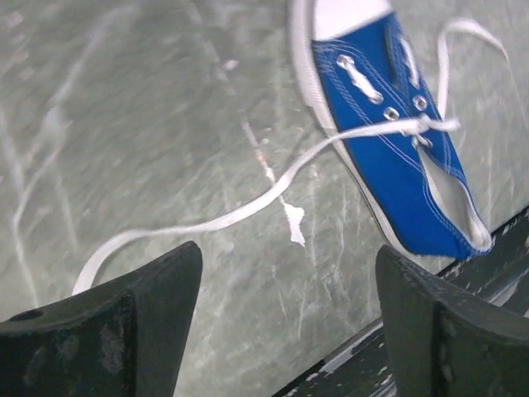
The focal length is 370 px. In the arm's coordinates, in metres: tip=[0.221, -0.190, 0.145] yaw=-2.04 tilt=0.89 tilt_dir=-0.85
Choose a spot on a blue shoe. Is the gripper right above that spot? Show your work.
Blue shoe: pixel (363, 85)
Spot straight below the gripper: (216, 213)
Error right in the image ≈ 0.097 m
Error up in the image ≈ 0.095 m
Image right, in the arm's axes = (cos(yaw), sin(yaw)) = (cos(-2.04), sin(-2.04)) = (-0.452, -0.892)
Image up, in the arm's axes = (-sin(yaw), cos(yaw)) = (0.892, -0.452)
Move = error right * image right + error up * image up = 0.097 * (-0.452, -0.892) + 0.095 * (0.892, -0.452) = (0.041, -0.129) m
Goal = tip + move = (0.221, -0.190) + (0.041, -0.129) = (0.262, -0.319) m
Length of the move = sqrt(0.041^2 + (-0.129)^2) = 0.135 m
Lined up (within 0.02 m)? 0.135 >= 0.02, so no
